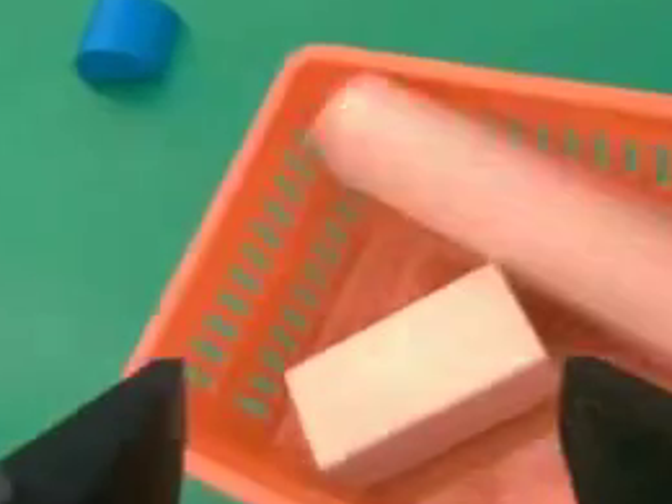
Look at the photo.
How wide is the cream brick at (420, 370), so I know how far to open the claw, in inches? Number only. 1.3
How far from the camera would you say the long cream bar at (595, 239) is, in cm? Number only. 19.2
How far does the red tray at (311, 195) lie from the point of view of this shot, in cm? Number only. 23.0
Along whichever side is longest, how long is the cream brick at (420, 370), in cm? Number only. 5.9
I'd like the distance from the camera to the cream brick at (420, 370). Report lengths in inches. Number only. 7.7
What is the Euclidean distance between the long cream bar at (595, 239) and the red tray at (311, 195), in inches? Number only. 3.0
